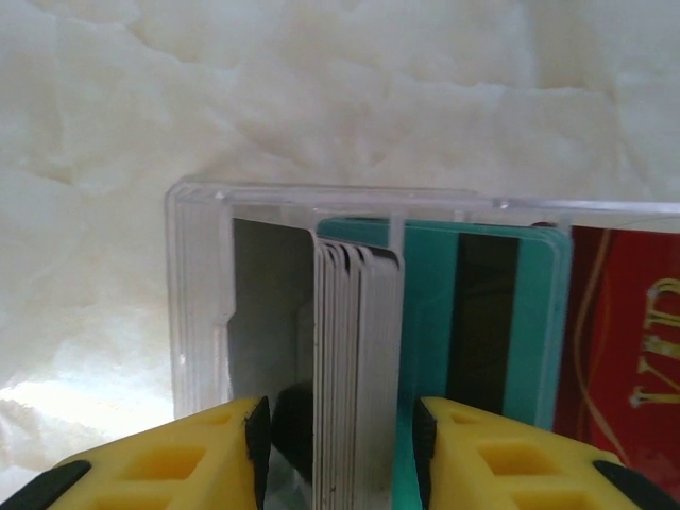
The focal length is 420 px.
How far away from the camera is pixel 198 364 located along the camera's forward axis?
0.13 meters

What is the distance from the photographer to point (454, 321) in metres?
0.09

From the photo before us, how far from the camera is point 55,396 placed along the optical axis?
4.78 inches

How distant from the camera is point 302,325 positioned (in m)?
0.08

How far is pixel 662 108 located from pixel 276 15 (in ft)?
0.45

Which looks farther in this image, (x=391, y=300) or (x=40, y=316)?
(x=40, y=316)

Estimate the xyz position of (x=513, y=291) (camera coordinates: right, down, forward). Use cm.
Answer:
(3.3, 0.6, 8.0)

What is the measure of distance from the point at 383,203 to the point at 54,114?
95 millimetres

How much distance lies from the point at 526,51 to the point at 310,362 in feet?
0.40

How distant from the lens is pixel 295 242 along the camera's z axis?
8.6cm

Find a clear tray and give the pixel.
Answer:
(202, 319)

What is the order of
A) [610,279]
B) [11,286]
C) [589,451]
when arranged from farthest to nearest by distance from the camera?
1. [11,286]
2. [610,279]
3. [589,451]

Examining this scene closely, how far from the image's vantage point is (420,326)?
0.09m

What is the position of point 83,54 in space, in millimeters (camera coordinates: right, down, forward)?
(-68, -54, 109)

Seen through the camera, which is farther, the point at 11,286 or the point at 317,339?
the point at 11,286

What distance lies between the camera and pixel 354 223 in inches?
3.50

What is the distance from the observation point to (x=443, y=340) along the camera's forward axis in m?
0.09

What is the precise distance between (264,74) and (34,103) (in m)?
0.06
